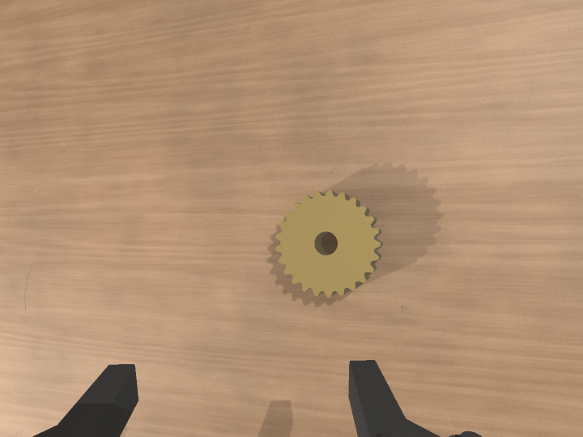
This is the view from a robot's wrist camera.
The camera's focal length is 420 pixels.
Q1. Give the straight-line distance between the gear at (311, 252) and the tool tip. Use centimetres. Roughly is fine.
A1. Estimated at 8 centimetres.

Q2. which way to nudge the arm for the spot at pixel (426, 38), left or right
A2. That's right.

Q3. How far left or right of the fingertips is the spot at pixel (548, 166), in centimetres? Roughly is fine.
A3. I'd say 13 centimetres to the right.

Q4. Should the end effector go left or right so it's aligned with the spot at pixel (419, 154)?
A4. Going by the photo, right.

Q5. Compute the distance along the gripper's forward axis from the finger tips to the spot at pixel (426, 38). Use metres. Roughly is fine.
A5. The spot at pixel (426, 38) is 0.10 metres ahead.

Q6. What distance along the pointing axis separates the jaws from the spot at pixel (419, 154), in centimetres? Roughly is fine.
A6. It's 9 centimetres.

